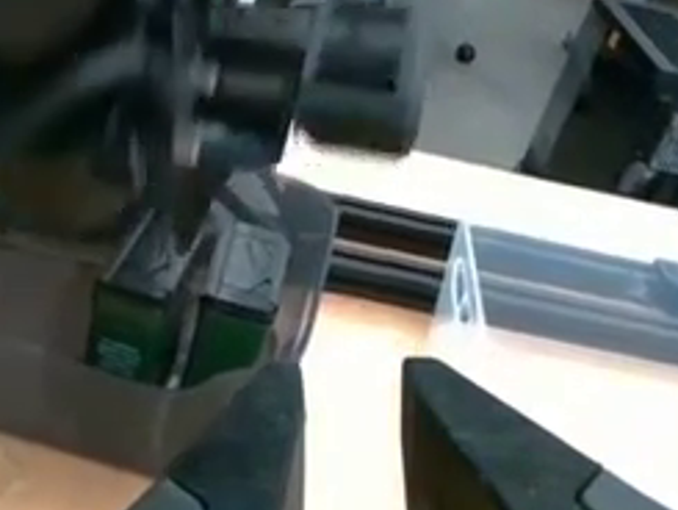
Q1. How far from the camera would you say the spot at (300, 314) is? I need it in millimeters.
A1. Somewhere near 366 mm.

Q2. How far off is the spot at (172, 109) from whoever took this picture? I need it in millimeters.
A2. It's about 229 mm away.

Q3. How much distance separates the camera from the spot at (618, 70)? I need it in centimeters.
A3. Somewhere near 217.9 cm.

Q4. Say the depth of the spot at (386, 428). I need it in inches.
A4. It's roughly 17.1 in from the lens.

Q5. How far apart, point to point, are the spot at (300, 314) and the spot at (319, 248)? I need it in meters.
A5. Best guess: 0.044 m.

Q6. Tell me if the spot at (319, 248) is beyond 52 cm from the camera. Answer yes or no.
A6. No.

